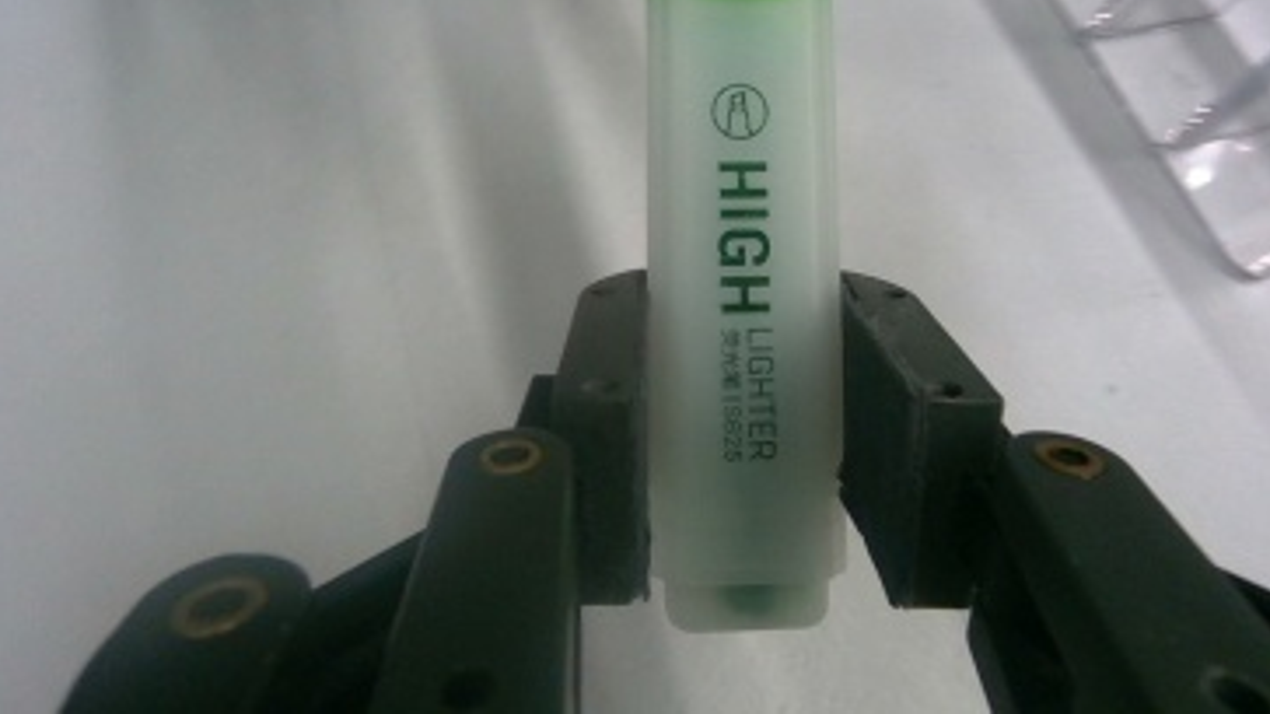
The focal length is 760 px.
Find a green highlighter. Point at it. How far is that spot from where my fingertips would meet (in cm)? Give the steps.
Where the fingertips would meet: pixel (734, 337), depth: about 11.2 cm
Green highlighter: pixel (743, 264), depth: about 8.0 cm
Ahead = object depth - fingertip depth = 8.0 - 11.2 = -3.2 cm
Right of the fingertips: about -0.2 cm
Down from the fingertips: about -1.0 cm
Distance = sqrt(ahead^2 + right^2 + down^2) = sqrt((-3.2)^2 + (-0.2)^2 + (-1.0)^2) = 3.4 cm
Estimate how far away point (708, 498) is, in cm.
8.0
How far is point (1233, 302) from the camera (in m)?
0.198
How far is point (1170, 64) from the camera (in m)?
0.231
